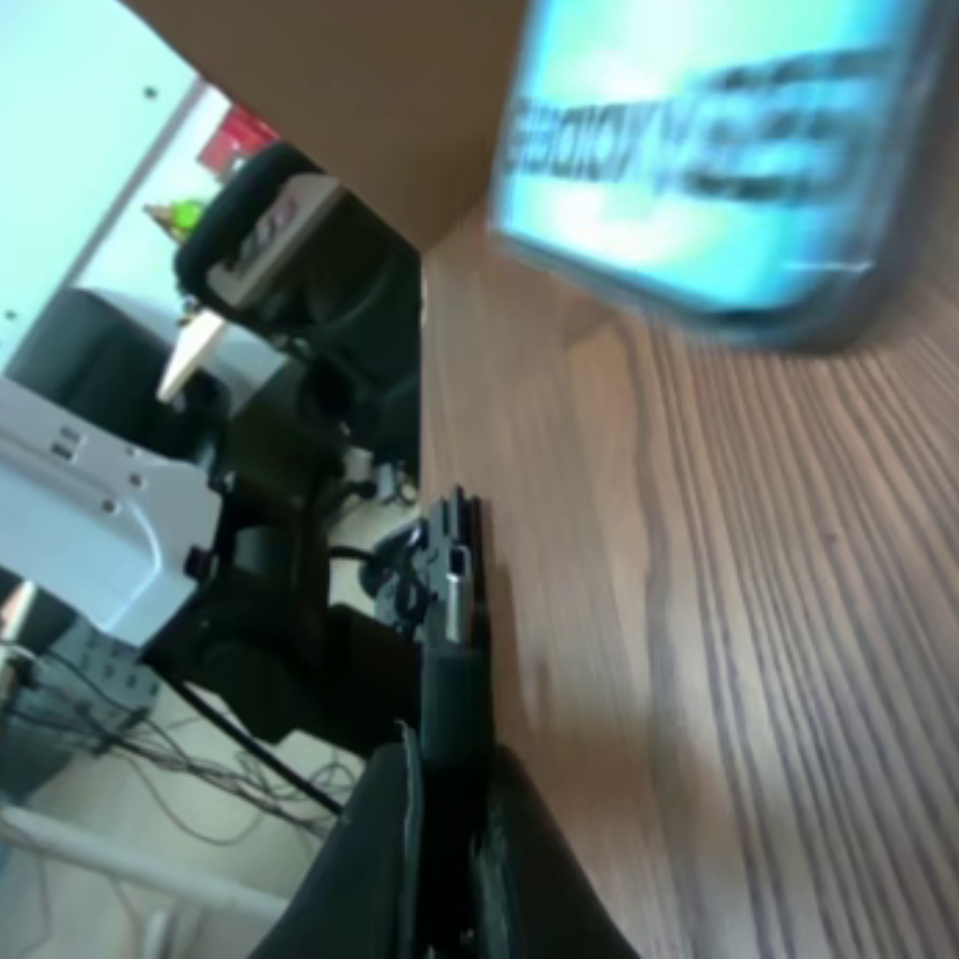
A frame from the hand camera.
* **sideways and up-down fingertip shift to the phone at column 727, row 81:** right by 0.021 m and up by 0.069 m
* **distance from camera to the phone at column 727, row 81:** 0.066 m
